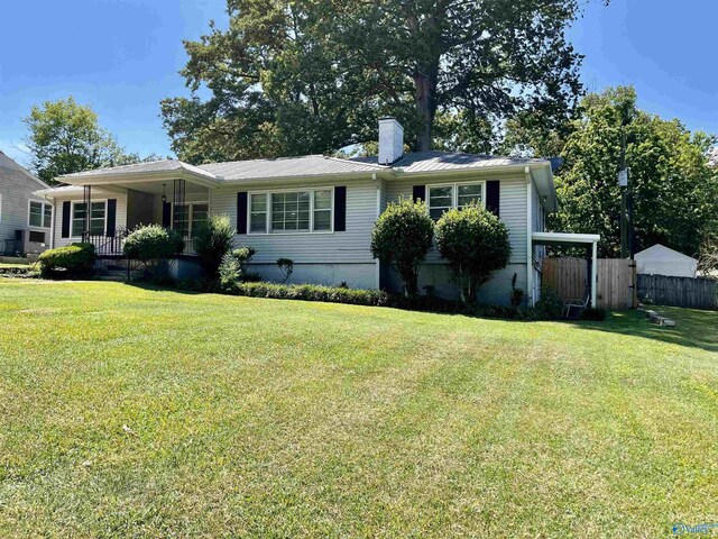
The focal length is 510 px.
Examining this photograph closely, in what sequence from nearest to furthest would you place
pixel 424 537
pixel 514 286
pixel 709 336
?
pixel 424 537 < pixel 709 336 < pixel 514 286

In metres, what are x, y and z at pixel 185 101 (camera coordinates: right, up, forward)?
(-9.74, 9.42, 28.59)

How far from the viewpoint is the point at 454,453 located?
142 inches

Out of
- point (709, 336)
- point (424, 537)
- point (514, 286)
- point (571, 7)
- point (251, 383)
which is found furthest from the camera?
point (571, 7)

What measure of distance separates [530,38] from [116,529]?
85.9 ft

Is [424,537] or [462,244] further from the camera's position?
[462,244]

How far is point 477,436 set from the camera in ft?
12.8

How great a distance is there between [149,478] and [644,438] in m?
3.60

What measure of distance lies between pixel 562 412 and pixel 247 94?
27.6 m

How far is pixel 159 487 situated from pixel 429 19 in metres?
24.3

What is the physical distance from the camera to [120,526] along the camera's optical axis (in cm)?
262

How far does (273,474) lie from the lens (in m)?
3.17

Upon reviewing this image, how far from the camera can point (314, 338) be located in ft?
21.7

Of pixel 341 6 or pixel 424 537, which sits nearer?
pixel 424 537

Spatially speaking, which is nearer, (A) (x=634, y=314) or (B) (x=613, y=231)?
(A) (x=634, y=314)

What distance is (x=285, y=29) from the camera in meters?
28.9

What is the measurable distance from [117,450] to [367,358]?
3.10m

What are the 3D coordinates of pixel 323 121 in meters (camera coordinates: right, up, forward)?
(-1.66, 6.95, 23.97)

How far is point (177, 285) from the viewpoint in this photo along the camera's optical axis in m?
13.8

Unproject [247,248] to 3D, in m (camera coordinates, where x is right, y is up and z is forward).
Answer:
(-3.35, 0.62, 15.28)

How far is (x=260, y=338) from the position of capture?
6371mm

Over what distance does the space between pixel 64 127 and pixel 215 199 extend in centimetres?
2862

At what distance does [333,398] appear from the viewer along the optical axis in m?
4.50
